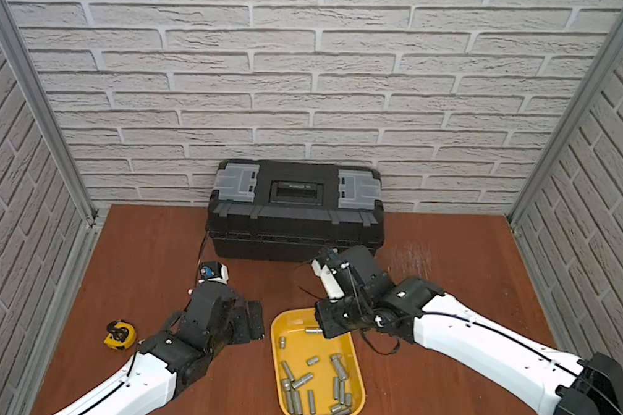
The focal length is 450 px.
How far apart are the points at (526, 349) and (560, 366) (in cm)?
3.6
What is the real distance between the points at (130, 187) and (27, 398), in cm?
56.8
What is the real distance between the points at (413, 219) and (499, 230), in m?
0.228
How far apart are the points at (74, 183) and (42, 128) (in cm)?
17.0
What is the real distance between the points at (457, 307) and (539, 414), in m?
0.145
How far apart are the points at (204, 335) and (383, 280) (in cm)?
26.9
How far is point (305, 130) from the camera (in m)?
1.080
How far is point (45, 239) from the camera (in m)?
1.054
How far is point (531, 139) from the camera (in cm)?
109.1
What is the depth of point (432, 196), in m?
1.234
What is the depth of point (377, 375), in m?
0.941
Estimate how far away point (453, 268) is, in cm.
112.6
